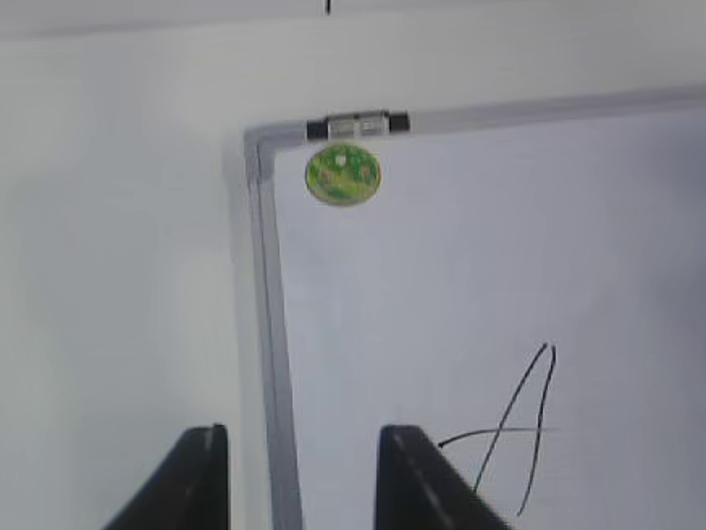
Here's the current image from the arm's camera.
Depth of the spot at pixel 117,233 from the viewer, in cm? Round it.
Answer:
Roughly 53 cm from the viewpoint.
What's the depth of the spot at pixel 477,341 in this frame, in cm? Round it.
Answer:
Roughly 50 cm.
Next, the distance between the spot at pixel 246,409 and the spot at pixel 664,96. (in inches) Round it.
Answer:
Close to 14 in.
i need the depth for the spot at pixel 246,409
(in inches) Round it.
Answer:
It's 19 in away.
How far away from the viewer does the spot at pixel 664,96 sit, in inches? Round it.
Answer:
Close to 23 in.
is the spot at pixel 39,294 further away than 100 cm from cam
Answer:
no
